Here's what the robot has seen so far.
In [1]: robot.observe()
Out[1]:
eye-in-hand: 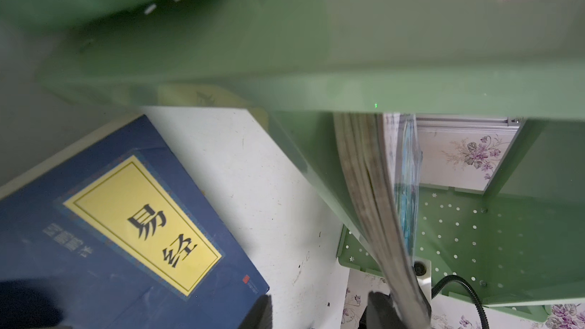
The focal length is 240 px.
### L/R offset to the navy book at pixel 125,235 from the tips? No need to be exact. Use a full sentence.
The left/right gap between the gripper fingers and the navy book at pixel 125,235 measures 0.10 m left.

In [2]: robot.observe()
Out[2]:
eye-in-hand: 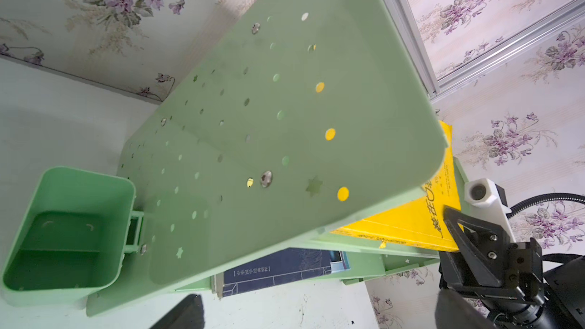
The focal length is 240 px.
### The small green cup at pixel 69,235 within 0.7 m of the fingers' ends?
yes

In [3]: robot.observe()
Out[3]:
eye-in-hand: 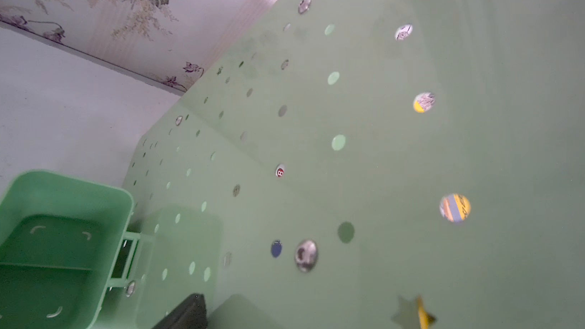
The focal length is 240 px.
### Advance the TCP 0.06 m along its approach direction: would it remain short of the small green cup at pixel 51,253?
yes

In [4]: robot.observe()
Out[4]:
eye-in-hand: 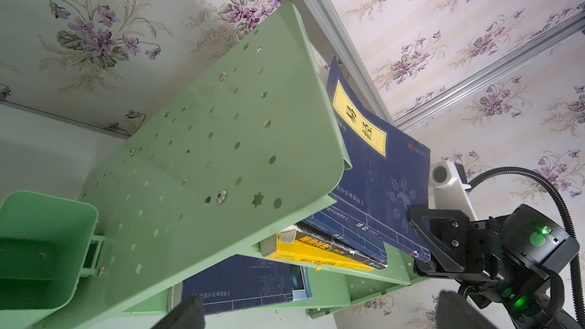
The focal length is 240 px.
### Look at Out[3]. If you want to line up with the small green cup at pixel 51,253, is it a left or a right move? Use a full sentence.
To center on the small green cup at pixel 51,253, the arm must translate left.

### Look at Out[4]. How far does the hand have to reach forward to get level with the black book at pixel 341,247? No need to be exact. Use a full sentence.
Ignoring sideways offset, the black book at pixel 341,247 is ahead of the fingertips along the gripper's pointing direction by 0.10 m.

